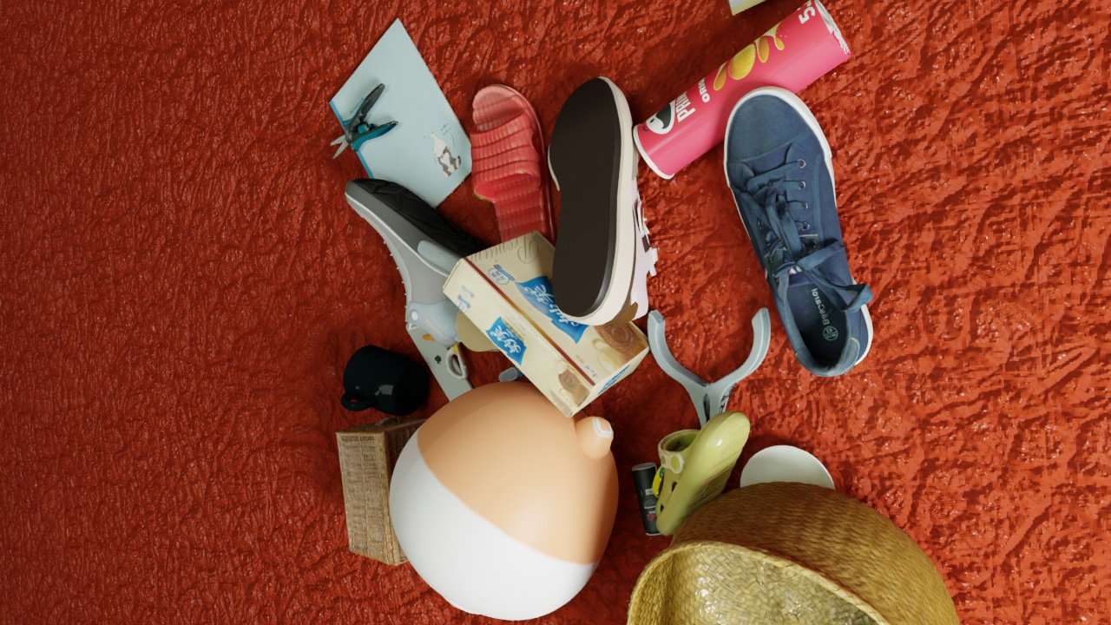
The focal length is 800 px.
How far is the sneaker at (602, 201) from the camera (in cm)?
91.3
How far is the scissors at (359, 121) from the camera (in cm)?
114.9
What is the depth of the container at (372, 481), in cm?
113.7
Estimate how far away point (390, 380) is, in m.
1.087
